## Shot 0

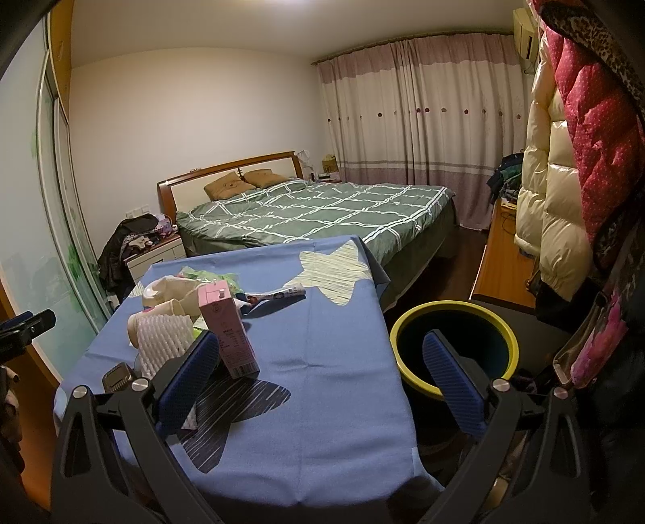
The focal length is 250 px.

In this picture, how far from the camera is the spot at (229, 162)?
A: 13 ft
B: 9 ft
B
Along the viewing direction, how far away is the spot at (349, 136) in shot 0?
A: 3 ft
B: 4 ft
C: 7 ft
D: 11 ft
D
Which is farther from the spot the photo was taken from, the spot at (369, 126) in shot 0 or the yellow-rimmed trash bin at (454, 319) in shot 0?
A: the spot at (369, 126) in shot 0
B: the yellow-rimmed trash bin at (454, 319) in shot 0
A
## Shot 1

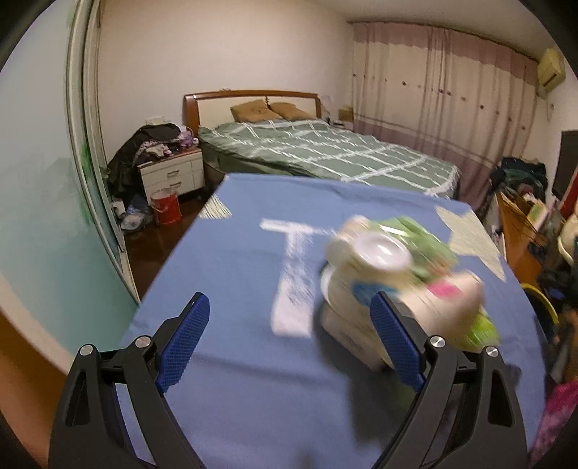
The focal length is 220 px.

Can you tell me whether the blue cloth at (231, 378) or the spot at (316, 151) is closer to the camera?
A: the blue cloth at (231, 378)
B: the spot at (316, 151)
A
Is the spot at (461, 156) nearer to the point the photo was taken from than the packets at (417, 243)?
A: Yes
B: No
B
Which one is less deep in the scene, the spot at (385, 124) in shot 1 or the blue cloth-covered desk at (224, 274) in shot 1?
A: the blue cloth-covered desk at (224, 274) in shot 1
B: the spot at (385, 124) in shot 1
A
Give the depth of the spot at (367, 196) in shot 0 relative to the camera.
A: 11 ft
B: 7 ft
B
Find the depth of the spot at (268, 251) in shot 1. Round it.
1 ft
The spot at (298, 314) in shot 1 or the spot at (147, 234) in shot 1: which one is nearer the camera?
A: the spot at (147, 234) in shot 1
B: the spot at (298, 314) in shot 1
B
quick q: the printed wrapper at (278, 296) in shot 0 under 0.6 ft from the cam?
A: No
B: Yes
A
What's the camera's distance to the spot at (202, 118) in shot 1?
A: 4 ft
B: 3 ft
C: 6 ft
C
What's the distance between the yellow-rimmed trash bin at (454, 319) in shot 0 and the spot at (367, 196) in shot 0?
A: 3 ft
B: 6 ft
B
